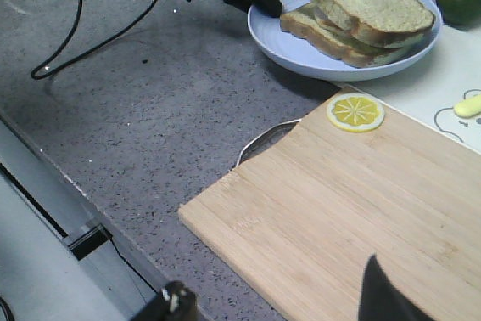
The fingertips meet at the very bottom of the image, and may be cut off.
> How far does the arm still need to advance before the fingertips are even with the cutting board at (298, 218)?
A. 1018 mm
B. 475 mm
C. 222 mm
C
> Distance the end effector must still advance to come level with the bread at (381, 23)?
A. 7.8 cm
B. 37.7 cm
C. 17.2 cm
B
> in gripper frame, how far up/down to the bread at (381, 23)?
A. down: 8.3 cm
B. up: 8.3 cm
B
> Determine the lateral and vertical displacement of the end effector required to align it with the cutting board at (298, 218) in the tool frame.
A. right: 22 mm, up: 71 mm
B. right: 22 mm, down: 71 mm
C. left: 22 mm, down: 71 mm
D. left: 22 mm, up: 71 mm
B
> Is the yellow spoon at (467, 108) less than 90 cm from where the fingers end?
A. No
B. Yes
B
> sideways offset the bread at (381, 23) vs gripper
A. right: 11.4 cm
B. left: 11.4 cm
A
